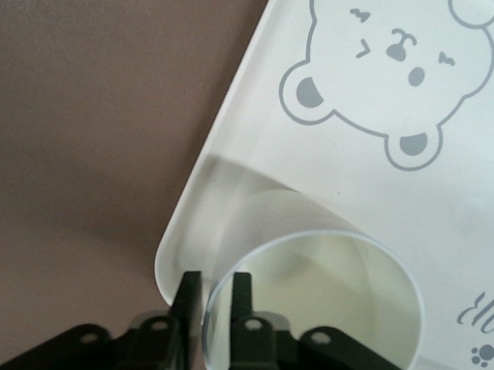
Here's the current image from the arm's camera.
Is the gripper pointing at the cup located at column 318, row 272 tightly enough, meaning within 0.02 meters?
no
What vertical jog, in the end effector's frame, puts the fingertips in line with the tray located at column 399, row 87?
Up 0.09 meters.
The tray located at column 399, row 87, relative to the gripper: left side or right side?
Right!
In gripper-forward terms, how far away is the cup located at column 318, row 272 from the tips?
Approx. 0.05 meters.
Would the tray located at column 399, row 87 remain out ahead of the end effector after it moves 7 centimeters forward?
no
